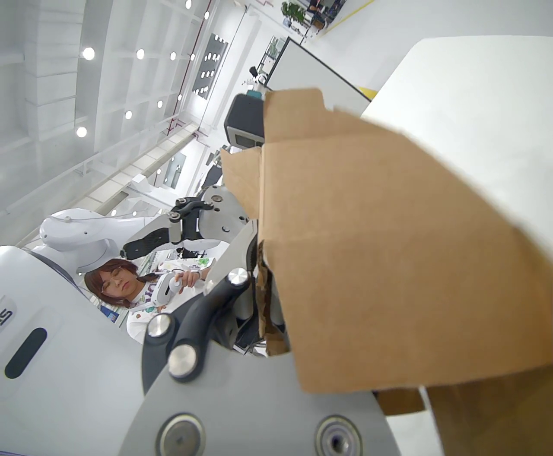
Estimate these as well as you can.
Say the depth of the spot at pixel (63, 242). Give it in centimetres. Approx. 37.9 centimetres.
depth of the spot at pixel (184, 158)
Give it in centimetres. Approx. 589.8 centimetres.
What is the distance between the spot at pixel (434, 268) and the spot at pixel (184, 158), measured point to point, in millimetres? Approx. 6603 millimetres.
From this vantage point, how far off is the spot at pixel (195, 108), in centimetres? Approx. 615.9 centimetres.
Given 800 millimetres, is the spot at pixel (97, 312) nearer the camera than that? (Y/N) Y.
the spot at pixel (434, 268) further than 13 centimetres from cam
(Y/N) N.
